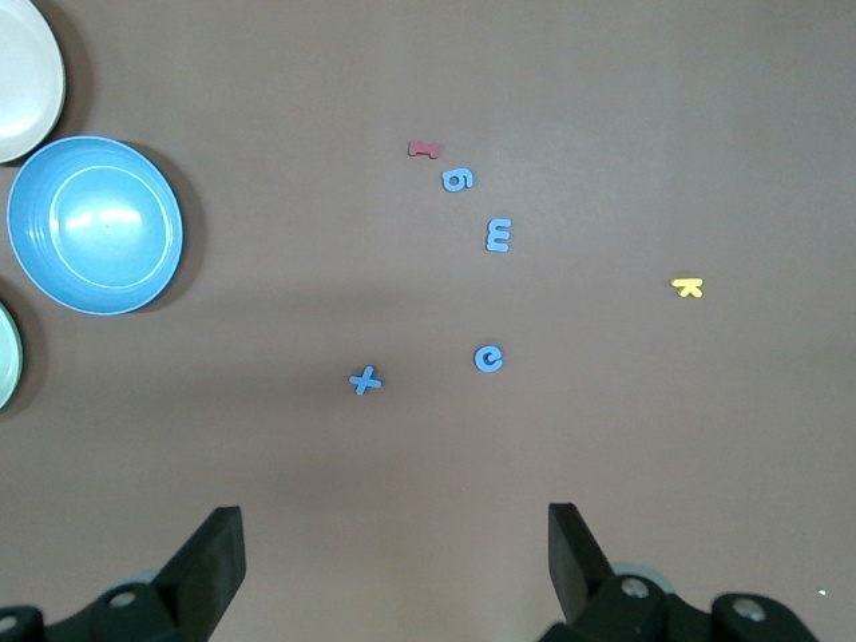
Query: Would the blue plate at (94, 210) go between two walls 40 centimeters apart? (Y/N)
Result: Y
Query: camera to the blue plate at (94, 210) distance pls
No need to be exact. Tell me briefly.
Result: From where the picture was taken, the blue plate at (94, 210) is about 60 centimeters away.
